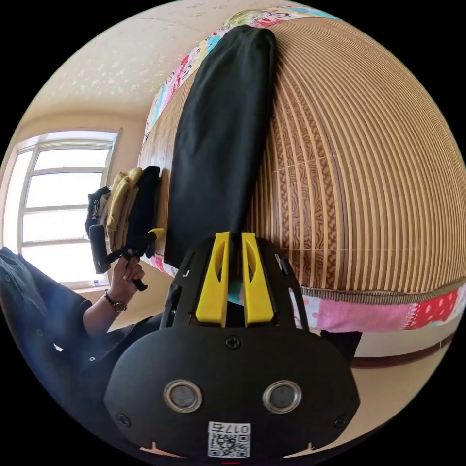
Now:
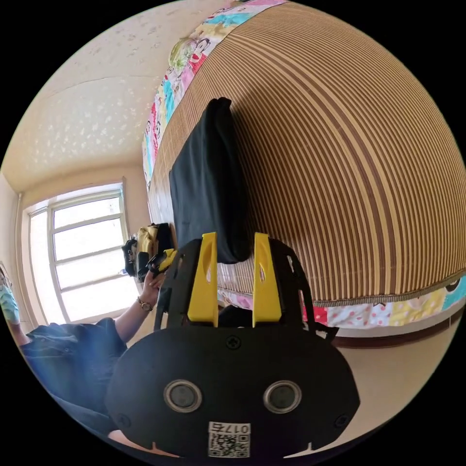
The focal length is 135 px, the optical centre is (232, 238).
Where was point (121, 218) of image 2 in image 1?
[103, 173]
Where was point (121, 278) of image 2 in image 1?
[85, 243]
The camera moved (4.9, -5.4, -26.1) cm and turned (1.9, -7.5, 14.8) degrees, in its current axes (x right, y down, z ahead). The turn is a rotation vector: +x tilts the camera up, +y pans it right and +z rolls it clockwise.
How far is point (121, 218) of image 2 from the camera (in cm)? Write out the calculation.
Match in image 1: (103, 173)
Lens distortion: too large to triangulate
Depth ≈ 161.4 cm
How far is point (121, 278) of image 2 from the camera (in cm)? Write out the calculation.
Match in image 1: (85, 243)
Lens distortion: too large to triangulate
Depth ≈ 150.5 cm
